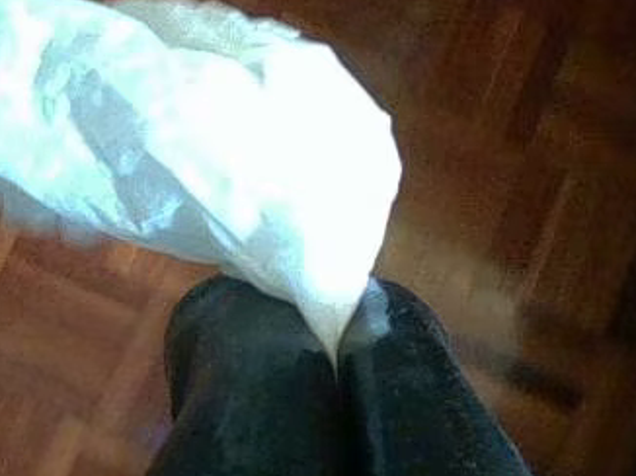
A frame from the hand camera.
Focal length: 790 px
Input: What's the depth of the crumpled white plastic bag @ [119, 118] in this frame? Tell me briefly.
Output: Approximately 8.1 centimeters.
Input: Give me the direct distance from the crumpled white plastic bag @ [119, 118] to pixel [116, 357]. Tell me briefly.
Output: Approximately 59.6 centimeters.
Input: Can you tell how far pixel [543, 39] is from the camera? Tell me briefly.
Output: Depth: 79.1 centimeters.
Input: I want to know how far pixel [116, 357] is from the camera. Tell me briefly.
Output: 64.7 centimeters or so.
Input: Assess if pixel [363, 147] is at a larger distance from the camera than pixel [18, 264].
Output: No
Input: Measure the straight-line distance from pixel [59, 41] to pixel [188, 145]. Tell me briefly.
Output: 2.0 centimeters
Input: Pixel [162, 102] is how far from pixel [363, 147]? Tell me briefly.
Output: About 2.1 centimeters apart.
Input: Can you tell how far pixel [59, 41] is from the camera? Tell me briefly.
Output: Roughly 8.3 centimeters from the viewpoint.
